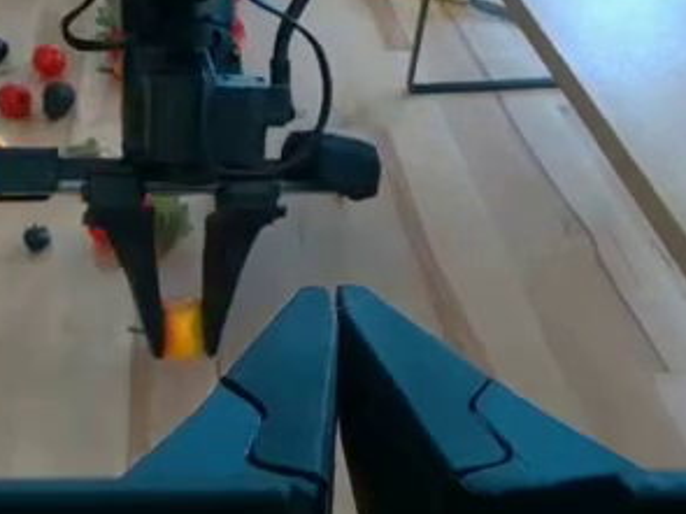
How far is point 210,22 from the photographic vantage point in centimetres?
33.4

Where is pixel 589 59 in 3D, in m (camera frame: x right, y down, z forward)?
(0.109, -0.088, 0.341)

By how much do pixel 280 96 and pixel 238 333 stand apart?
137mm

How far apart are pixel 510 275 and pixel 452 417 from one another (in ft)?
1.257

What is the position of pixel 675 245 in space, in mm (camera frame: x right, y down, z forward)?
(113, -5, 270)

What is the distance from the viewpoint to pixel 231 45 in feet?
1.156

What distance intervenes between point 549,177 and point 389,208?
114 millimetres

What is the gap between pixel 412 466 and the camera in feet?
0.249

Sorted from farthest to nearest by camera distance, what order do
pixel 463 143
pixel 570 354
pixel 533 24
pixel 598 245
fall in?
pixel 463 143 → pixel 598 245 → pixel 570 354 → pixel 533 24

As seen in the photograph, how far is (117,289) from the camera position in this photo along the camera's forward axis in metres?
0.412

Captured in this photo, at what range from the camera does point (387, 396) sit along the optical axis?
82mm

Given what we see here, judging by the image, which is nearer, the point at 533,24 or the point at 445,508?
the point at 445,508

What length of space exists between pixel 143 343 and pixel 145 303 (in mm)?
50

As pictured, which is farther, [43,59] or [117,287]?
[43,59]

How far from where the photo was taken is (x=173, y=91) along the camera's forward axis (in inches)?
12.65

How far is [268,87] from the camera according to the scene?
320mm

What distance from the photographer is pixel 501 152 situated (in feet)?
1.715

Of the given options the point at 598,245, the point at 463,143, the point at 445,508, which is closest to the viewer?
the point at 445,508

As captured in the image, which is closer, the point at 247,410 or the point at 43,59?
the point at 247,410

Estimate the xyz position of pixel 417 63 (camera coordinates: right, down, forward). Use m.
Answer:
(0.057, -0.152, 0.593)

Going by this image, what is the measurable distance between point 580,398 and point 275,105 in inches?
8.26

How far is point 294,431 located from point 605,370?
0.368 metres

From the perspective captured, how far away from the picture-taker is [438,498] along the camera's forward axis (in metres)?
0.069
